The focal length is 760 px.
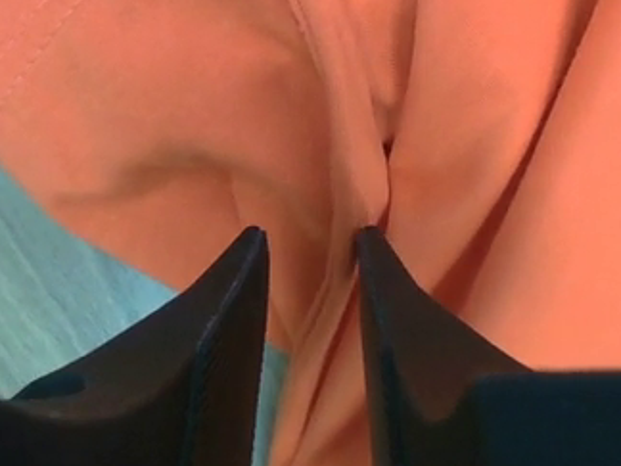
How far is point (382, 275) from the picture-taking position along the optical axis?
117 millimetres

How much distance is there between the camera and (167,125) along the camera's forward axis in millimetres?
146

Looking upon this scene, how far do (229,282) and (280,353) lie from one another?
64mm

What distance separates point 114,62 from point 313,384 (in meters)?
0.078

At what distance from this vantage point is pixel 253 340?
136 mm

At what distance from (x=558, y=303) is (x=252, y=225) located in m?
0.063

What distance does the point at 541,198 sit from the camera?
0.133 meters

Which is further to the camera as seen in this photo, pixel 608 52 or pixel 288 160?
pixel 288 160

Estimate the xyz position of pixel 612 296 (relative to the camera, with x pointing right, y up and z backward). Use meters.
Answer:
(0.058, -0.012, -0.146)

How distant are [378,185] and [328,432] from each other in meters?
0.058

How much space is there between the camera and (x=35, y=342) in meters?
0.189

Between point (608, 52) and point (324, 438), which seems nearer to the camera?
point (608, 52)

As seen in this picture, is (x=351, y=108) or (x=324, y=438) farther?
(x=324, y=438)

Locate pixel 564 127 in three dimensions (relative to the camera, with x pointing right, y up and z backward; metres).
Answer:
(0.044, 0.018, -0.129)

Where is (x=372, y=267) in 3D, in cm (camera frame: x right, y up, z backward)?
(1.0, -0.5, -12.3)

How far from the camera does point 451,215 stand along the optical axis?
0.134m

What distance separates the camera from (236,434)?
117mm

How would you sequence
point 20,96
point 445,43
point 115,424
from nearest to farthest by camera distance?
point 115,424, point 445,43, point 20,96

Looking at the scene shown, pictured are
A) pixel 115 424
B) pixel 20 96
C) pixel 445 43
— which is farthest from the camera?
pixel 20 96

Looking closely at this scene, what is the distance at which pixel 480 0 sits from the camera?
119 millimetres

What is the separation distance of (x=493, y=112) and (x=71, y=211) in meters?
0.089

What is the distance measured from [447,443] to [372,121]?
9.5cm

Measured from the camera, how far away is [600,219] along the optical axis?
0.138 meters
